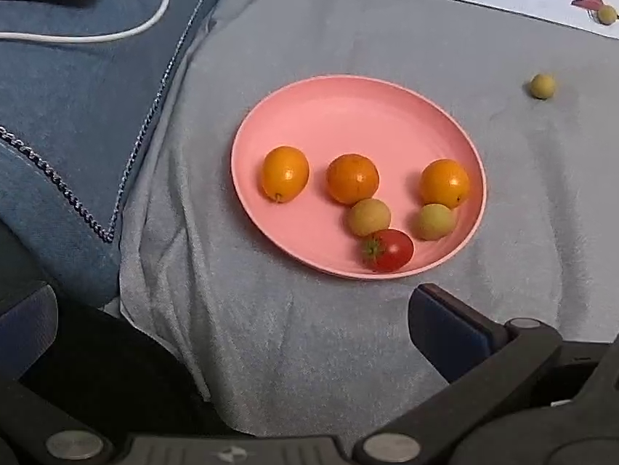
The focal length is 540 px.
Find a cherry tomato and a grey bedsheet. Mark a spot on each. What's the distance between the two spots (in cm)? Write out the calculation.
Cherry tomato: pixel (386, 249), depth ≈ 35.4 cm
Grey bedsheet: pixel (599, 191), depth ≈ 40.6 cm
Offset in the image plane ≈ 22.7 cm
Depth offset = 40.6 - 35.4 = 5.2 cm
Total distance = √(offset in the image plane² + depth offset²) = √(22.7² + 5.2²) = 23.3 cm
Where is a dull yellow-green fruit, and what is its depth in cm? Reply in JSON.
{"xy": [543, 86], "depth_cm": 48.5}
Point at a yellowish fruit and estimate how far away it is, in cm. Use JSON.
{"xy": [369, 217], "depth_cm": 37.5}
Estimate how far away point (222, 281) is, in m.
0.36
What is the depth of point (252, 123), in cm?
43.5
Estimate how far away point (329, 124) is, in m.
0.45
